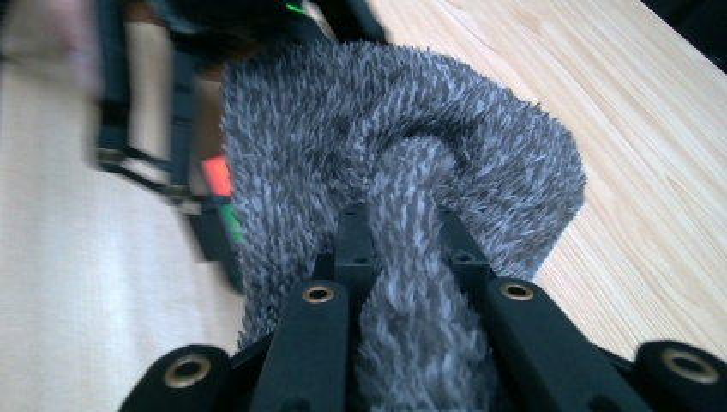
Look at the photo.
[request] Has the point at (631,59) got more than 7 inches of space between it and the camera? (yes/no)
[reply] Yes
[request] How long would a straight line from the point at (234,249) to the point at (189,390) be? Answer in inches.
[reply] 3.3 inches
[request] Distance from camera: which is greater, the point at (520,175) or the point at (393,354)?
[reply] The point at (520,175)
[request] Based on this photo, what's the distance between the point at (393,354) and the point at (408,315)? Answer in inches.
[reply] 0.3 inches
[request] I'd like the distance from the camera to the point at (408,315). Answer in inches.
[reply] 2.7 inches
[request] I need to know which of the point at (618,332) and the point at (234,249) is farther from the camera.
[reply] The point at (618,332)
